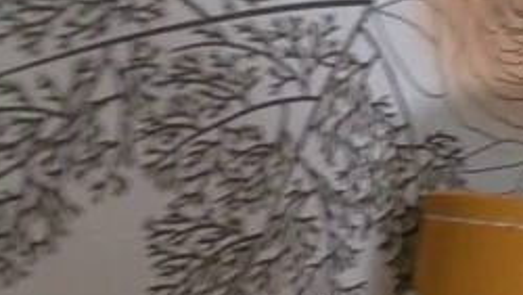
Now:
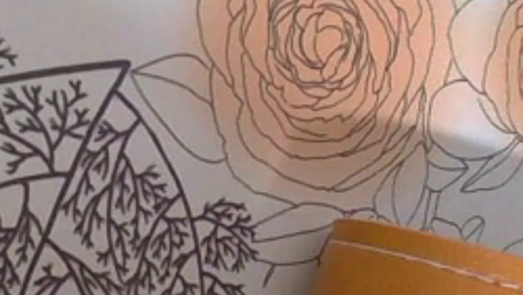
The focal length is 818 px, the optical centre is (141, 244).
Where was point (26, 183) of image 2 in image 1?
[284, 104]
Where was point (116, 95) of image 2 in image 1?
[360, 30]
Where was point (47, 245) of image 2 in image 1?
[298, 162]
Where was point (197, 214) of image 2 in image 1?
[419, 143]
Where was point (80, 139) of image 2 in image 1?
[330, 67]
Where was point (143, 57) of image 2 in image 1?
out of view
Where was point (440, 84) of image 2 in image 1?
out of view
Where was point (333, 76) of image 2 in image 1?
out of view
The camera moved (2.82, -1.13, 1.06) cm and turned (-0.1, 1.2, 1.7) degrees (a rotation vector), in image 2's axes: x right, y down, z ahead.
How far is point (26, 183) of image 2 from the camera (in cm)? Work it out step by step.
Same point in image 1: (284, 104)
Lens distortion: small
Corrected for the turn = (284, 104) rotated by (0.1, -1.2, -1.7) degrees = (262, 99)
Shift in x = 262 - 26 = 236 px
Pixels from centre = 262 - 141 = 121 px
Depth = (focal length * move right - pixels from centre * move ahead) / shift = (818 * 2.82 - 121 * 1.06) / 236 = (2306.76 - 128.26) / 236 = 2178.5 / 236 = 9.2 cm
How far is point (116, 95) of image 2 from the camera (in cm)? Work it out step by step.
Same point in image 1: (360, 30)
Lens distortion: small
Corrected for the turn = (360, 30) rotated by (0.1, -1.2, -1.7) degrees = (335, 23)
Shift in x = 335 - 116 = 219 px
Pixels from centre = 335 - 141 = 194 px
Depth = (focal length * move right - pixels from centre * move ahead) / shift = (818 * 2.82 - 194 * 1.06) / 219 = (2306.76 - 205.64) / 219 = 2101.12 / 219 = 9.6 cm
